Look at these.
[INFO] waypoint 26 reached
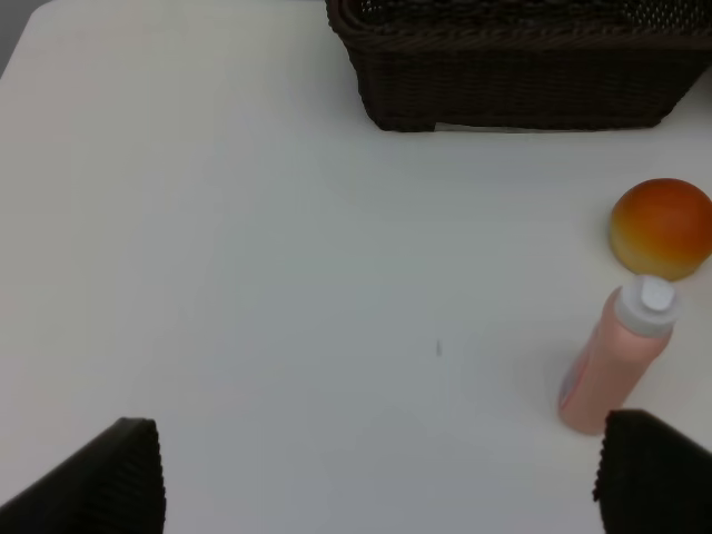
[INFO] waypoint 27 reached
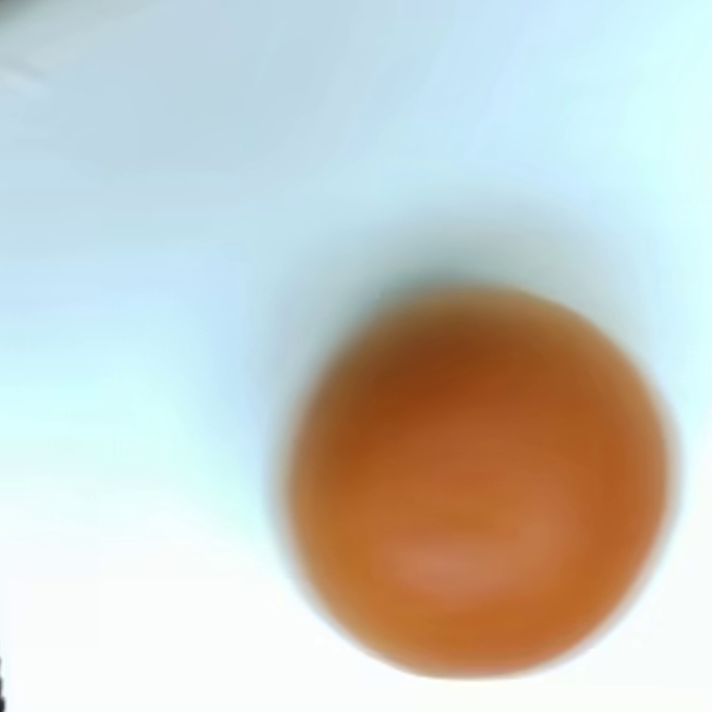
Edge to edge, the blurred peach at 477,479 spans 6.5cm.
